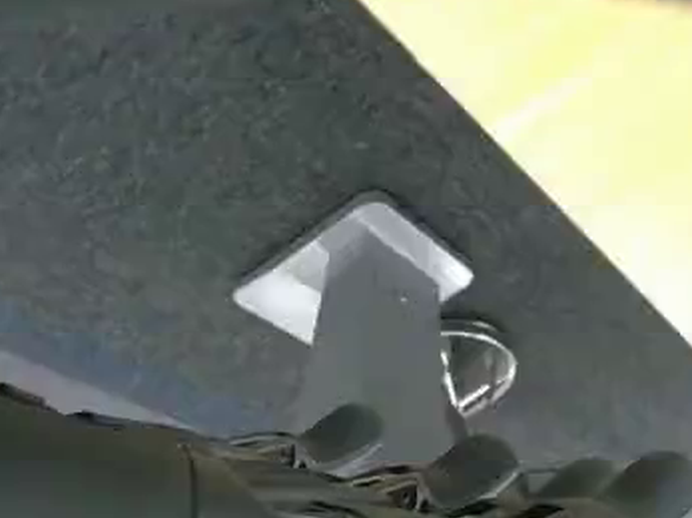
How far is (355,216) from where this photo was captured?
1.348 metres

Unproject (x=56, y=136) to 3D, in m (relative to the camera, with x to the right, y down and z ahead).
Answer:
(-0.386, -0.166, 1.225)

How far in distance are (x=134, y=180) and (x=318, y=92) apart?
299 mm

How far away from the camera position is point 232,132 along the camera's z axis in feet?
4.087

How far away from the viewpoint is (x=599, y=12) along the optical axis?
307mm

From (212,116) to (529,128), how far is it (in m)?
0.926

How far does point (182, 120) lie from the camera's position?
48.20 inches

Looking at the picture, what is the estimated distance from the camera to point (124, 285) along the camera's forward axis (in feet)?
4.735

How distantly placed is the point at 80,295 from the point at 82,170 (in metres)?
0.264

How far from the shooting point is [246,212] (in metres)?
1.355

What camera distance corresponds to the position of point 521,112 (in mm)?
336

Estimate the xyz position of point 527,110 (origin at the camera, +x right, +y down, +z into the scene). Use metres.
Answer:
(0.072, -0.059, 0.336)

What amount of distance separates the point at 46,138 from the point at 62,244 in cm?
20.1

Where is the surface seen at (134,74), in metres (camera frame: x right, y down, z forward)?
(-0.270, -0.240, 1.167)

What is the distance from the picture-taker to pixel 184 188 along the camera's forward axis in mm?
1308

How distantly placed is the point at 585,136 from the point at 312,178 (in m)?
0.983

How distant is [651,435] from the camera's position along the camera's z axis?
1.998m

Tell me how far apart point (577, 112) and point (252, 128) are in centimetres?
93.7
